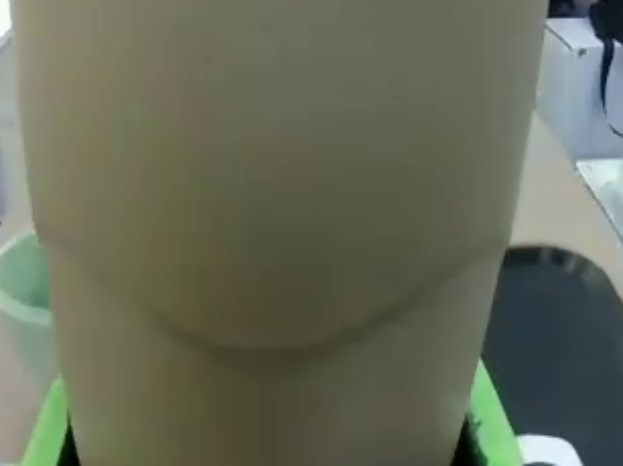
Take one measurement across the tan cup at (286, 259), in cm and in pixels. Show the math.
True size ≈ 5.5 cm
Edge pixels: (49, 259), (500, 259)
Size in pixels = 500 - 49 = 451 px
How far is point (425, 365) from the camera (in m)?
0.084
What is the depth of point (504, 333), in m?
0.538
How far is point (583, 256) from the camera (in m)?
0.590
